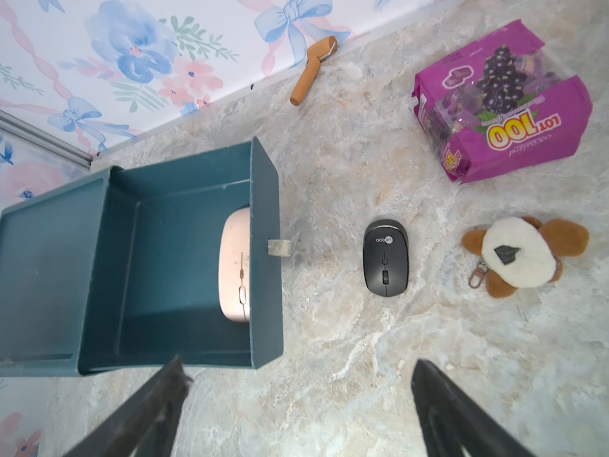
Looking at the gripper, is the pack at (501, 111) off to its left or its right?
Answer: right
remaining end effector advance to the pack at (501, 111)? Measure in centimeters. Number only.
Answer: 27.3
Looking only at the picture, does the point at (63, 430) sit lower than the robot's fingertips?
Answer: yes
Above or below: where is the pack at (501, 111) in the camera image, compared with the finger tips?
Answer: above
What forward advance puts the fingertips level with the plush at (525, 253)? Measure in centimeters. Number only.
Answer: 18.0
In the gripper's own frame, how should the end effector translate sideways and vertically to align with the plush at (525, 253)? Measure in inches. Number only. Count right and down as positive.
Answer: [9.5, 2.4]
